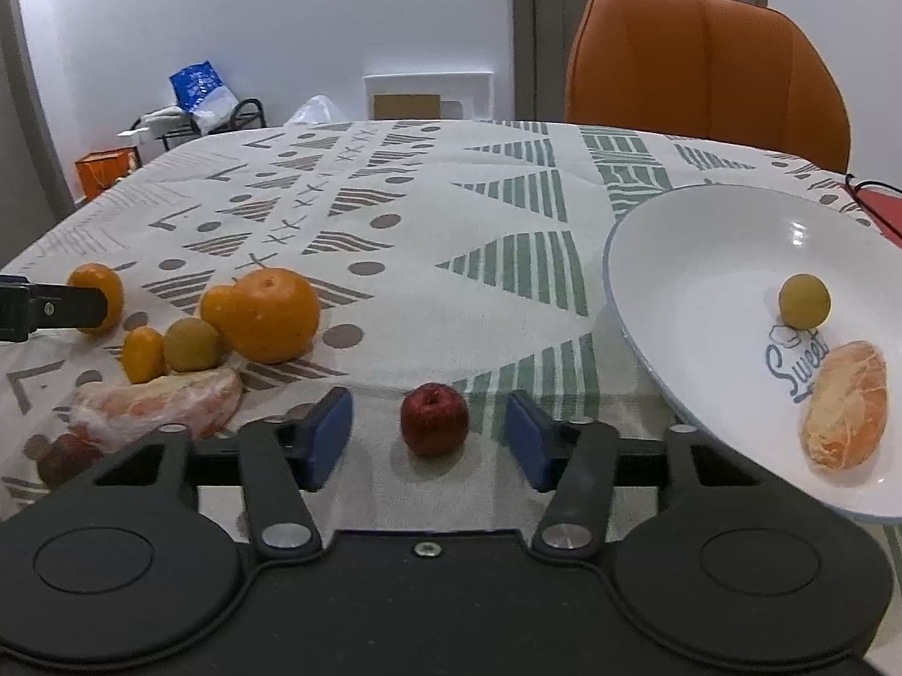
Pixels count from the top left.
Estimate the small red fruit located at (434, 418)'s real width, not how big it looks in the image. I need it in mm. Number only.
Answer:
23
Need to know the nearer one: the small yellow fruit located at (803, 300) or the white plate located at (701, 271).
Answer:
small yellow fruit
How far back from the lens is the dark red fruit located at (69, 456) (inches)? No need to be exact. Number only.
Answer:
5
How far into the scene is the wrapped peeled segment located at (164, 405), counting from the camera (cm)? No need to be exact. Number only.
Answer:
16
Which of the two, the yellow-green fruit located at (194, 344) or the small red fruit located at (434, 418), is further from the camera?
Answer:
yellow-green fruit
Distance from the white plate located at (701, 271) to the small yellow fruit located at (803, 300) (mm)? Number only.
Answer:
57
